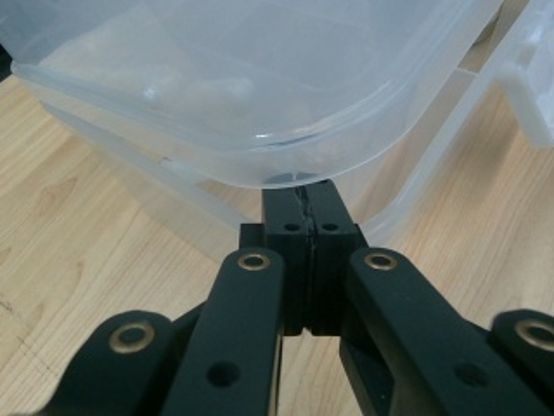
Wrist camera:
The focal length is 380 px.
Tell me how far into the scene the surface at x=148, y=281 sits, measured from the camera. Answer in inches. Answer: 8.9 in
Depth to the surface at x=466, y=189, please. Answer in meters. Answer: 0.230 m
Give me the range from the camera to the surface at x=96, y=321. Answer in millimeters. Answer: 217 mm
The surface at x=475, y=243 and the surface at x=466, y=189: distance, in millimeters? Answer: 36 mm
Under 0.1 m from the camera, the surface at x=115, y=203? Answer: No
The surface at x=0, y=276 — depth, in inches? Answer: 9.6 in
